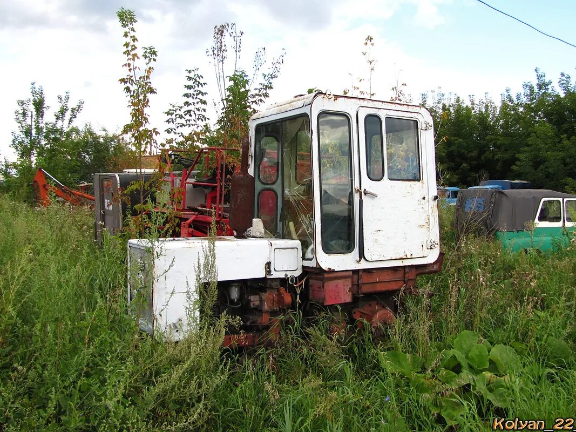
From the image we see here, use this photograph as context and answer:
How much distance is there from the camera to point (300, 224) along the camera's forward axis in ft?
14.4

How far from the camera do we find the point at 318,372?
3.95 meters

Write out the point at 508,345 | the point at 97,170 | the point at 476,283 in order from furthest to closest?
1. the point at 97,170
2. the point at 476,283
3. the point at 508,345

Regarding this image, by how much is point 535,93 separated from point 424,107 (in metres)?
21.9

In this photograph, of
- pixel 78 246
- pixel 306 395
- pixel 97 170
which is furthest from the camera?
pixel 97 170

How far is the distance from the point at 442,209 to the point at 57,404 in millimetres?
8325

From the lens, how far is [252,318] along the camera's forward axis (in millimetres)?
4006

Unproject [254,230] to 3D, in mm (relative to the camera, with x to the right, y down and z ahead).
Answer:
(-313, 134, 4404)

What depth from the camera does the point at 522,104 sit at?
77.4 feet

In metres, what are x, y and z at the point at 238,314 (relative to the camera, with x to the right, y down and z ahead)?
(-0.43, 0.86, 4.11)

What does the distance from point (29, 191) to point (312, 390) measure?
12427 millimetres

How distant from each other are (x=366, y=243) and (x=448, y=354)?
1.15 metres

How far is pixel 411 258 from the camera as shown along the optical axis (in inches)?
182

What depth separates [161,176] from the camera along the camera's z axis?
583 cm

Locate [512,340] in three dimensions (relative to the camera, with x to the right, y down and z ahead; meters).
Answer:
(2.08, 1.15, 4.38)

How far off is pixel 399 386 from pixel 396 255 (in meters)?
1.28

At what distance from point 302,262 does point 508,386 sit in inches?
73.0

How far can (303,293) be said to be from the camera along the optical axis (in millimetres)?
4388

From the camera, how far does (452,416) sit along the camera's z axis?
3.22 metres

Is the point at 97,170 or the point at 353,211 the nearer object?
the point at 353,211

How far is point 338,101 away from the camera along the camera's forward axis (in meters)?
4.23

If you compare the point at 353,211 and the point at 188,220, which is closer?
the point at 353,211

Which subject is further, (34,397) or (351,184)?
(351,184)
